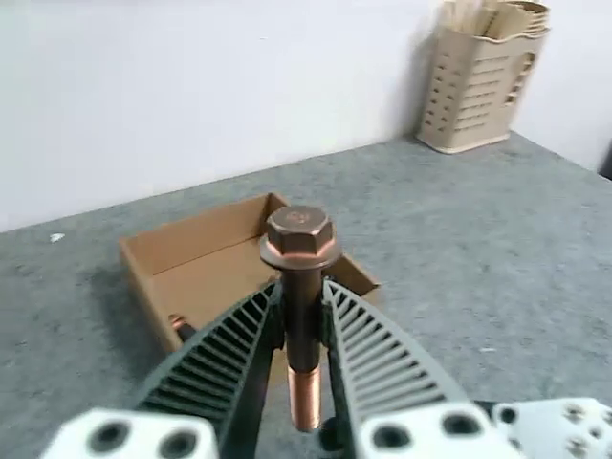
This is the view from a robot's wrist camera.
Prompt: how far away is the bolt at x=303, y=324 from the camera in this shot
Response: 12.4cm.

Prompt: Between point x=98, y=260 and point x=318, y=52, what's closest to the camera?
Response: Point x=98, y=260.

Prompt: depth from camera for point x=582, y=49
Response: 76.3cm.

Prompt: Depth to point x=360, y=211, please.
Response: 50.9cm.

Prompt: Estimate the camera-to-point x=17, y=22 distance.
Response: 34.8cm.

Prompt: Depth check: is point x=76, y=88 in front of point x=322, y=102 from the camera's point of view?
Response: Yes.

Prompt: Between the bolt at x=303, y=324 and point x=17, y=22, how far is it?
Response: 37.9cm.

